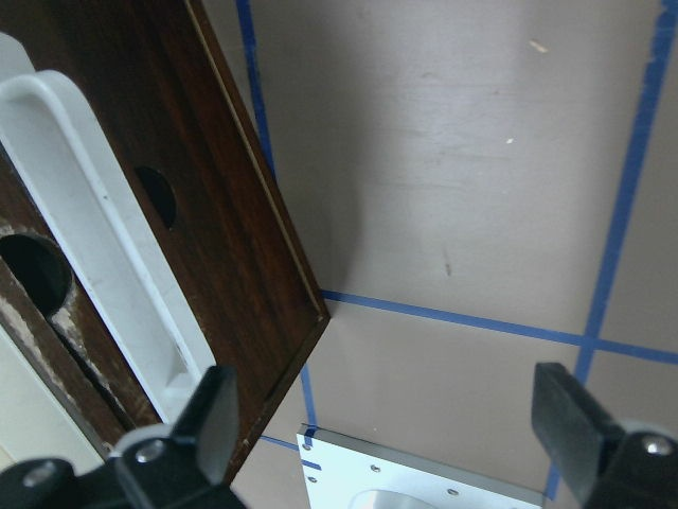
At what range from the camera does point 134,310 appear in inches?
9.53

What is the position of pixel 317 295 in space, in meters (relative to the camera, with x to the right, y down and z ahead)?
(-0.025, 0.035, 0.410)

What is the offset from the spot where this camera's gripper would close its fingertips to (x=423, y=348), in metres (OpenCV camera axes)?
(0.051, 0.041, 0.253)

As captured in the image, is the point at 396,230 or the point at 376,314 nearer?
the point at 396,230

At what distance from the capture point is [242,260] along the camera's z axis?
33.2 cm

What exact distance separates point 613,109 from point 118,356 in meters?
0.286

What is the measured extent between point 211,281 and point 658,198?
26.7 cm

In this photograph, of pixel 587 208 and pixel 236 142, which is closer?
pixel 587 208

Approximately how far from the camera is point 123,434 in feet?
0.787

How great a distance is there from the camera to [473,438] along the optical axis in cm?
44.9

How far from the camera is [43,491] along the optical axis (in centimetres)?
8.8

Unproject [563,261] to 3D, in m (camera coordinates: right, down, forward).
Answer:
(0.141, 0.006, 0.325)

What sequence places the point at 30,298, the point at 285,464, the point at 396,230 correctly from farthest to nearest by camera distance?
1. the point at 285,464
2. the point at 396,230
3. the point at 30,298

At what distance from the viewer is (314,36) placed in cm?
30.5

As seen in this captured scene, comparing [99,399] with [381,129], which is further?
[381,129]

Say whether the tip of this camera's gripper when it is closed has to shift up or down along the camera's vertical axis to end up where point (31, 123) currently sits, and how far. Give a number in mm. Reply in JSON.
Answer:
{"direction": "up", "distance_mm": 90}

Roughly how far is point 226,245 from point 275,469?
387 millimetres

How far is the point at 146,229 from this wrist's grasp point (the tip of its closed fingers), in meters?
0.127

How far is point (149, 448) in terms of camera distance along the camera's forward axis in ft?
0.329

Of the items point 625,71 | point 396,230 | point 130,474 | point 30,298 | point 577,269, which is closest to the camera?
point 130,474

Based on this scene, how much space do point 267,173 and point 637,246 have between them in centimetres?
24.9

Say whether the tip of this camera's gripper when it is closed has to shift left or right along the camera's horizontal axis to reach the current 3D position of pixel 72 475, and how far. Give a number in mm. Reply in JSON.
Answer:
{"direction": "left", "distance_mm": 66}

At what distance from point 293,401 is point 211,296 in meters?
0.253

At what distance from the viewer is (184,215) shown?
0.290 m

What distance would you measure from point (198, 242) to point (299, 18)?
0.490ft

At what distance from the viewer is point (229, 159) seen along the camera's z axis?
0.329m

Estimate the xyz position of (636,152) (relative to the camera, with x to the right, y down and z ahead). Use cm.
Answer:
(16.0, -5.6, 27.5)
